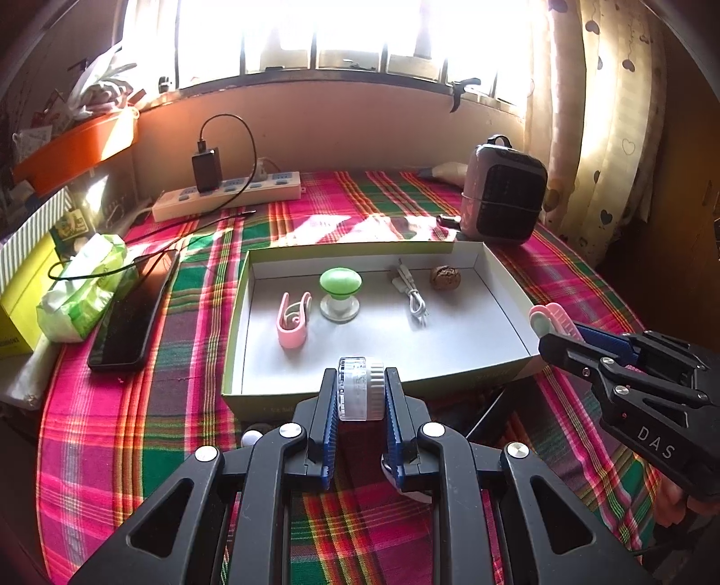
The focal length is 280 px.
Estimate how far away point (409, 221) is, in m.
0.36
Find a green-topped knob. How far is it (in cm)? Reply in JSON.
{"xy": [341, 288], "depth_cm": 20.9}
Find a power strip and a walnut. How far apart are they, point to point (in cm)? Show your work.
Power strip: at (225, 194), depth ≈ 36.2 cm
Walnut: at (446, 276), depth ≈ 24.7 cm
Gap across the image ≈ 31.7 cm
Depth gap = 36.2 - 24.7 = 11.5 cm
Straight-line distance = √(gap across the image² + depth gap²) = √(31.7² + 11.5²) = 33.7 cm
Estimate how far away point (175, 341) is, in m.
0.20
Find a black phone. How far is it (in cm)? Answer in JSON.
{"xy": [135, 311], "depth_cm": 20.6}
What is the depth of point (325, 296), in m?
0.24
